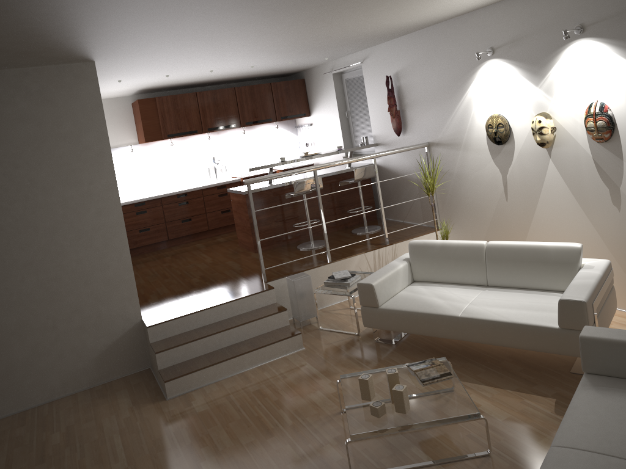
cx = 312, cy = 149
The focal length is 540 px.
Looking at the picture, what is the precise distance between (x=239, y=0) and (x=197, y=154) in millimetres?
5661

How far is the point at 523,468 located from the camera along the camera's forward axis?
282 centimetres

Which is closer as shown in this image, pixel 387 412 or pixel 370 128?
pixel 387 412

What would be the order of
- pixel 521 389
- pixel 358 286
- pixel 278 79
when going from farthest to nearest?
pixel 278 79 > pixel 358 286 > pixel 521 389

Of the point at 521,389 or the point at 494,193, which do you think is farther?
the point at 494,193

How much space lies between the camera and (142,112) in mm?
7771

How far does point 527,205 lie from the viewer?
5.18 meters

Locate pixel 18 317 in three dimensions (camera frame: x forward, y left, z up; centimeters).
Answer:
(441, 243, -139)

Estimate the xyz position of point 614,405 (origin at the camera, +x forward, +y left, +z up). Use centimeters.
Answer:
(258, -145, -124)

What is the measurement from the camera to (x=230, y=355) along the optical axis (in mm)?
4484

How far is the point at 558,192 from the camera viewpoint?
15.8ft

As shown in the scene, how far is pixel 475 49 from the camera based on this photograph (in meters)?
5.42

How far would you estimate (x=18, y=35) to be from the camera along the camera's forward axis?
131 inches

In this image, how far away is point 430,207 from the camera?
21.4ft

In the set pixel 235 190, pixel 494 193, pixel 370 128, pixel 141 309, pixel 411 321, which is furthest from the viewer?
pixel 370 128

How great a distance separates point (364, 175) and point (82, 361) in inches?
145

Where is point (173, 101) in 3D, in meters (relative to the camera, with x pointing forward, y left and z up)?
(7.95, 2.08, 0.71)

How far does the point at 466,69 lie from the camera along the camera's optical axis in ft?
18.3

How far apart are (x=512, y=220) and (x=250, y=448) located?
131 inches

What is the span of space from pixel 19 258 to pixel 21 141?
0.97 m

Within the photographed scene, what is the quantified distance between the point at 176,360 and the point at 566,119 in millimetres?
3903

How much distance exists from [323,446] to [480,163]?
3.35m

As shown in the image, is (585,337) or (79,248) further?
(79,248)
